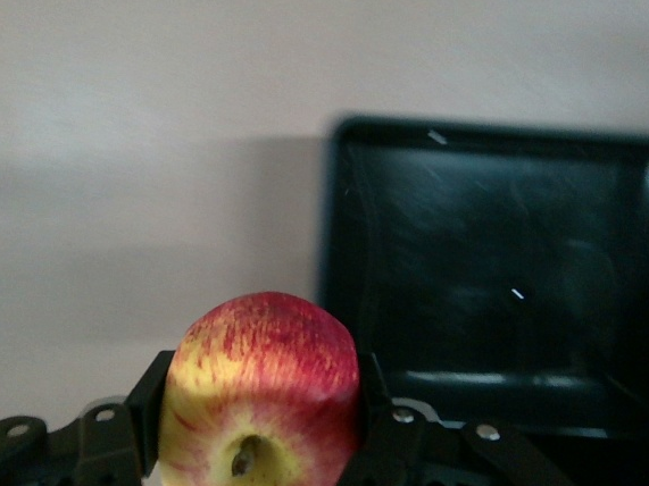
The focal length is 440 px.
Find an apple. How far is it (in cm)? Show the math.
Location: (263, 391)
Opposite edges: (165, 390), (358, 390)
Apparent span = 358 - 165 = 193 px
True span ~ 5.7 cm
Distance from the camera = focal length * true span / apparent span = 440 * 5.7 / 193 = 13.0 cm
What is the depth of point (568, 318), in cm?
32.9
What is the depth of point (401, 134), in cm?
30.7
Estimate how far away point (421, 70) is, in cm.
30.0
